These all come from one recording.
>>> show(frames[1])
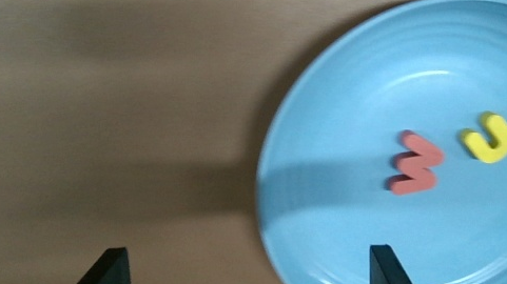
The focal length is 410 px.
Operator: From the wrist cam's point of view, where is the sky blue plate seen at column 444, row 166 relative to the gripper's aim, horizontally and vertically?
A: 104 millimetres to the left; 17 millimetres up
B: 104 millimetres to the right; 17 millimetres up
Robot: B
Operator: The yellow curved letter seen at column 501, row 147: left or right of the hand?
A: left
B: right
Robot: B
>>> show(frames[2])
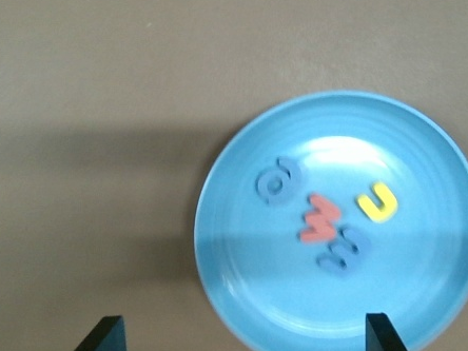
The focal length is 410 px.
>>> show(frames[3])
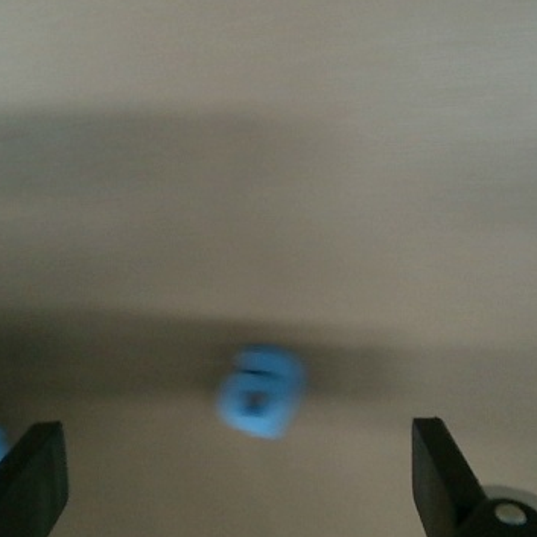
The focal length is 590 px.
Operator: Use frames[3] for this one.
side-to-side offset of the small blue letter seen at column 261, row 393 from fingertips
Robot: 4 millimetres to the right.
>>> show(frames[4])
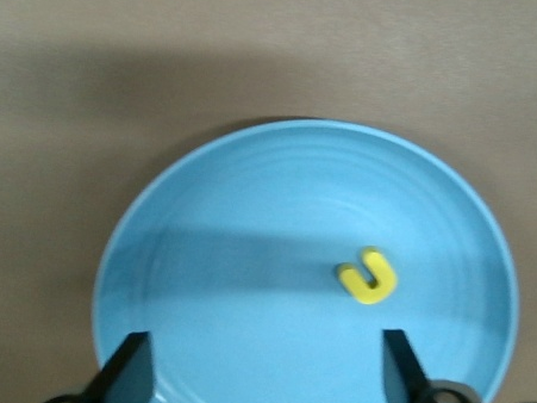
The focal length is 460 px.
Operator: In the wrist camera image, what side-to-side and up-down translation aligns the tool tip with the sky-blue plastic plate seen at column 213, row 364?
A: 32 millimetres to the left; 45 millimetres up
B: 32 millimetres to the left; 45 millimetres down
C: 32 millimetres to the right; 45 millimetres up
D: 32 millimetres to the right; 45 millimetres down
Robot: B
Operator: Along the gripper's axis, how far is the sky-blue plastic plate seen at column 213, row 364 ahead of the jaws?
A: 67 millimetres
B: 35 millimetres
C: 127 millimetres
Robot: A
